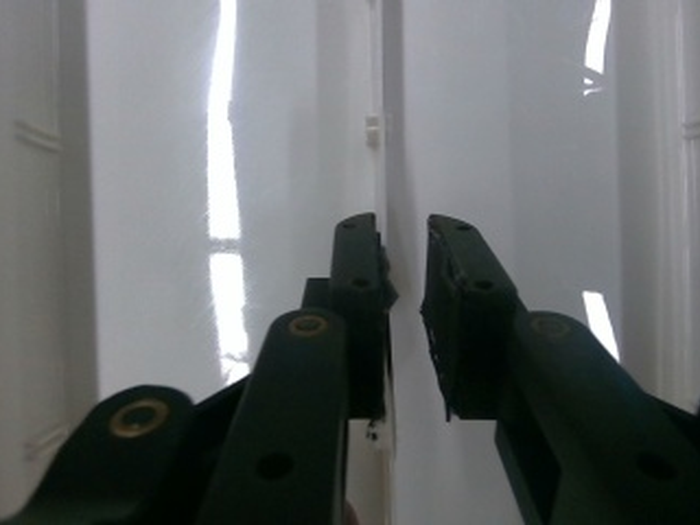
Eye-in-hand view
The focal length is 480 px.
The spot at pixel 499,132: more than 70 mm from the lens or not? Yes.
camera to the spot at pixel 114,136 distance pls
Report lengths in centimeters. Approx. 17.7 cm.
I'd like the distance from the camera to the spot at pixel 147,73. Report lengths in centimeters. Approx. 17.8 cm.
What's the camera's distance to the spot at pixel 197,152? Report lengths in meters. Approx. 0.177 m.
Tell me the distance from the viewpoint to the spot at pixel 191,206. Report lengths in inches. Approx. 7.0 in.
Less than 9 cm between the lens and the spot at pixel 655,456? Yes.
